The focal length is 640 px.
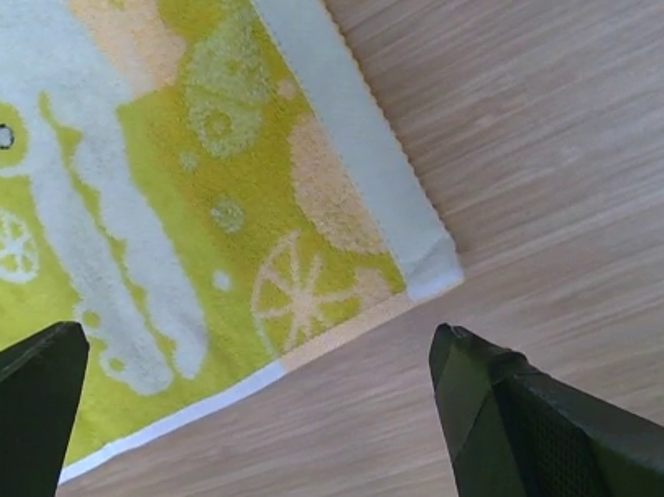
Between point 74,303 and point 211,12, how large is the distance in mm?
128

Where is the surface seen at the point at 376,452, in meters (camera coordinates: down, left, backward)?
(0.078, -0.017, -0.247)

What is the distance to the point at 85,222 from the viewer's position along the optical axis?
0.241 meters

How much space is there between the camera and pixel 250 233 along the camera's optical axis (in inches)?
9.01

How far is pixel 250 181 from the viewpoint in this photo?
0.223 metres

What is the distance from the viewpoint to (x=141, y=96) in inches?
8.70

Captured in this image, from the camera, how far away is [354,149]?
0.703 ft

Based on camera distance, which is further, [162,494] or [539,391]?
[162,494]

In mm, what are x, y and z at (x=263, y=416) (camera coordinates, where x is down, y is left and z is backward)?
(67, 27, -252)

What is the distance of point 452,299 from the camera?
224 mm

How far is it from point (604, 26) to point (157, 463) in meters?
0.233

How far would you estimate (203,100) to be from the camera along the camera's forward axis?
0.217 meters

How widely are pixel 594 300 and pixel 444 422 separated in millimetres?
96

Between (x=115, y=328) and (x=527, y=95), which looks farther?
(x=115, y=328)

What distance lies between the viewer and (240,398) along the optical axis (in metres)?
0.251

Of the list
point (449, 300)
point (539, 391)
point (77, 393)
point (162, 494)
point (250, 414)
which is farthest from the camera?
point (162, 494)

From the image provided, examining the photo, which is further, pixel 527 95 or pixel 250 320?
pixel 250 320

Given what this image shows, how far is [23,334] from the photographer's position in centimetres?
26.3

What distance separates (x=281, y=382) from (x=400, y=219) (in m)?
0.080

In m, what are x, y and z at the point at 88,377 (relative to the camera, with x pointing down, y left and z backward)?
(0.055, 0.103, -0.261)

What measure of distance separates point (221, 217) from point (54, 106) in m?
0.075

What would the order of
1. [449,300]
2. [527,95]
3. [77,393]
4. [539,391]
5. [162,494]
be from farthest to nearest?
[162,494]
[449,300]
[527,95]
[77,393]
[539,391]

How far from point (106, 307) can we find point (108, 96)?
0.275 ft
